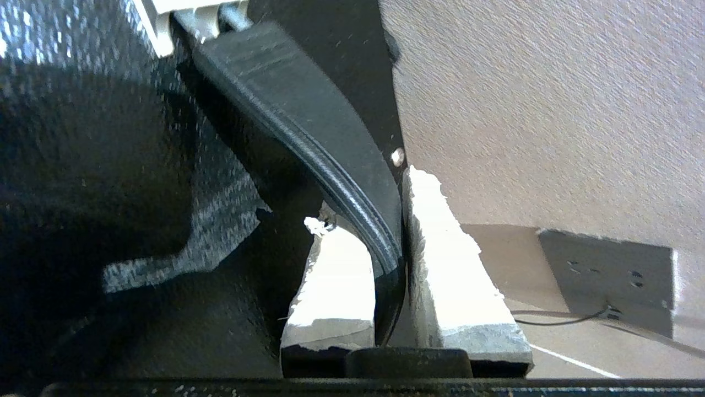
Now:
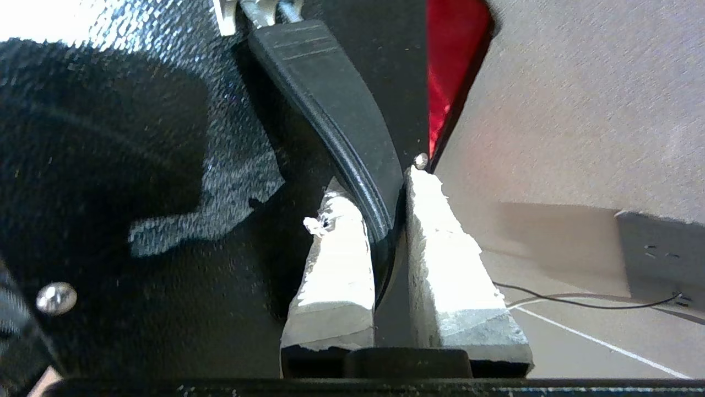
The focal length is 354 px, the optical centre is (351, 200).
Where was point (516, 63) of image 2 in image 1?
[416, 89]
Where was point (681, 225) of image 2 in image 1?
[594, 241]
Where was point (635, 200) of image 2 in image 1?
[551, 218]
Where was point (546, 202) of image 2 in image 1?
[474, 223]
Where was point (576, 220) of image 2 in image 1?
[505, 239]
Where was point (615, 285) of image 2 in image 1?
[552, 301]
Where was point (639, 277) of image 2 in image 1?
[572, 292]
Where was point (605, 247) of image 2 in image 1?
[536, 264]
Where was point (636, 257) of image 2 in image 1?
[564, 273]
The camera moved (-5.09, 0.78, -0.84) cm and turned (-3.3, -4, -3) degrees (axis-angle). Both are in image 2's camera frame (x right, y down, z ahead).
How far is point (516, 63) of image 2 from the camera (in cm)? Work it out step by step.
In image 1: (416, 89)
Lens distortion: small
With the camera's turn undone = (416, 89) rotated by (3.3, 4, 3) degrees = (450, 69)
Parallax in x = 450 - 516 = -66 px
Pixels from centre = 450 - 351 = 99 px
Depth = (focal length * move right - pixels from centre * move ahead) / parallax = (354 * (-5.09) - 99 * (-0.84)) / (-66) = (-1801.86 - (-83.16)) / (-66) = -1718.7 / (-66) = 26.0 cm
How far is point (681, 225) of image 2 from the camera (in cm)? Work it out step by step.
In image 1: (594, 241)
Lens distortion: too large to triangulate
Estimated depth: about 27.9 cm
